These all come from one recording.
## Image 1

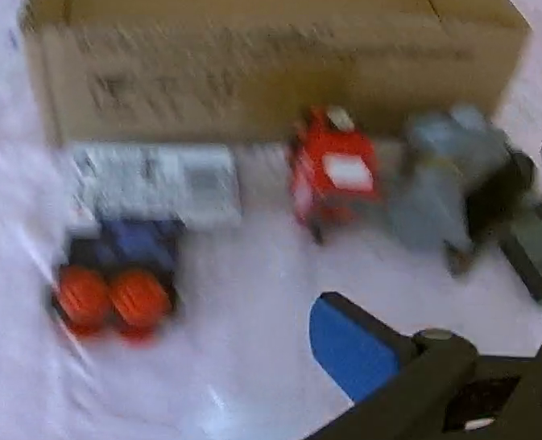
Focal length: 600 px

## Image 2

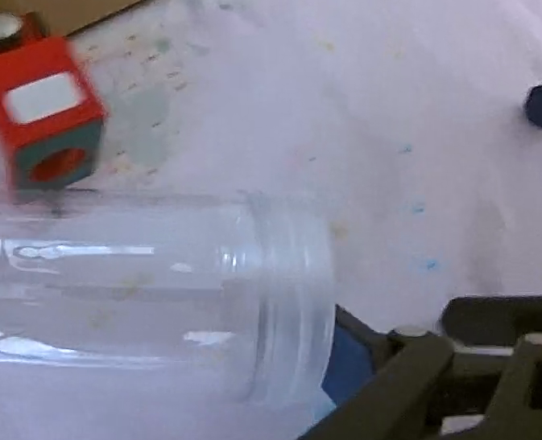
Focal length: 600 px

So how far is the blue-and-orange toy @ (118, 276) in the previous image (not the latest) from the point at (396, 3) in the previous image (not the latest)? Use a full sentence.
The blue-and-orange toy @ (118, 276) in the previous image (not the latest) and the point at (396, 3) in the previous image (not the latest) are 26.6 centimeters apart.

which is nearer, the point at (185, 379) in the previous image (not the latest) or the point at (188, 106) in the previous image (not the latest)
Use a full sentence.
Of the point at (185, 379) in the previous image (not the latest) and the point at (188, 106) in the previous image (not the latest), the shallower in depth is the point at (185, 379) in the previous image (not the latest).

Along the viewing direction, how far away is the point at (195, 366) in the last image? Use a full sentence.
The depth of the point at (195, 366) in the last image is 14.0 centimeters.

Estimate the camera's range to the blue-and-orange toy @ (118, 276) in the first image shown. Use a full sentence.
From where the picture was taken, the blue-and-orange toy @ (118, 276) in the first image shown is about 22.5 centimeters away.

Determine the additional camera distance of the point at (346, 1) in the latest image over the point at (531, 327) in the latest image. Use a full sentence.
The distance from the camera to the point at (346, 1) in the latest image minus the distance to the point at (531, 327) in the latest image comes out to 10.1 centimeters.

